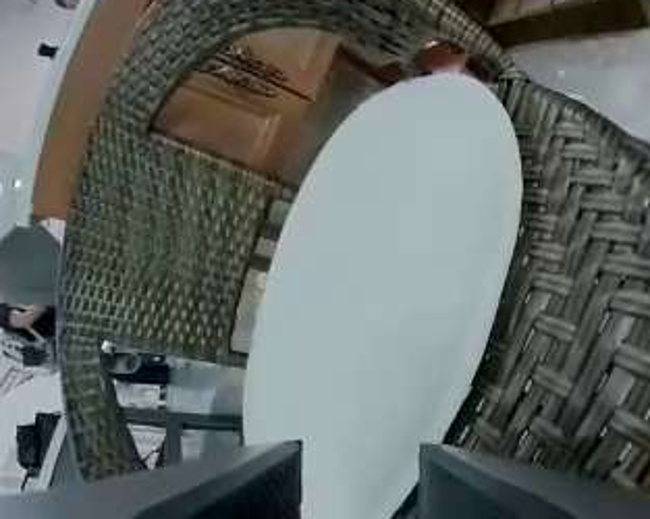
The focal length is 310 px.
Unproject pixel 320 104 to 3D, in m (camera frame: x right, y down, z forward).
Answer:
(-0.010, -0.258, 0.506)

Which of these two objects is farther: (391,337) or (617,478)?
(391,337)

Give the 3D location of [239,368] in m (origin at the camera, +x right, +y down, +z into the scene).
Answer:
(-0.119, 0.147, 0.412)

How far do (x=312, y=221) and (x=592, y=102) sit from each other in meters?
0.580

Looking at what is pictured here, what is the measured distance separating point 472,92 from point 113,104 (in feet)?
1.267

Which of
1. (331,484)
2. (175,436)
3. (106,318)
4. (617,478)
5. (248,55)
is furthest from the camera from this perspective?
(175,436)

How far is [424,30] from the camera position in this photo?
16.6cm

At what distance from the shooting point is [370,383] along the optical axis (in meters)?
0.175

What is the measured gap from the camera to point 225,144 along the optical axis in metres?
0.457

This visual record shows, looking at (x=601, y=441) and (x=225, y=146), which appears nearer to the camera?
(x=601, y=441)

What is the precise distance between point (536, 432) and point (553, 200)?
0.093m

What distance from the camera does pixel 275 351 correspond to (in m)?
0.321

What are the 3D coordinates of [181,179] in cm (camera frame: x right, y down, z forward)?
(-17.5, -9.9, 37.2)

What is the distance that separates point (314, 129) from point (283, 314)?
0.331 metres

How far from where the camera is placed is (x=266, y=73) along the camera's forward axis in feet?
1.489

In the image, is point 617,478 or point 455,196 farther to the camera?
point 455,196

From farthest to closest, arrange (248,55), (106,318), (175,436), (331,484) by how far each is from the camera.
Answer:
(175,436), (248,55), (106,318), (331,484)

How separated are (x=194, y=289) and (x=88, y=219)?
0.572ft

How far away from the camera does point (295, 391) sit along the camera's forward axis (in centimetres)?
26.0

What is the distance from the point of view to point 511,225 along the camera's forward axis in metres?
0.117

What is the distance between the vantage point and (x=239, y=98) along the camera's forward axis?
450 mm

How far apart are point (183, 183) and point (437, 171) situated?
31.4cm

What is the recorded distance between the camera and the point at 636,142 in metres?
0.087
